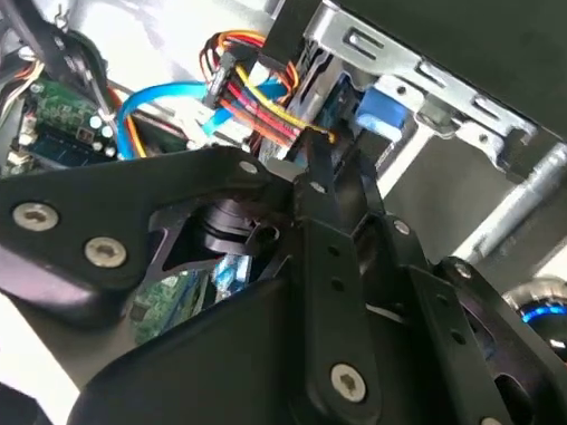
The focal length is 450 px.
Operator: Estimate how far from the lens the surface at (471, 3) is.
Robot: 11.4cm
Operator: Estimate how far from the lens the surface at (522, 418) is.
Robot: 9.2cm
Operator: Estimate how far from the lens the surface at (452, 385) is.
Robot: 7.2cm
Operator: Estimate how far from the lens the surface at (307, 215) is.
Robot: 10.4cm
Operator: Estimate how far from the lens the surface at (280, 46) is.
Robot: 12.7cm
Operator: Estimate how far from the lens the surface at (99, 90) is.
Robot: 23.6cm
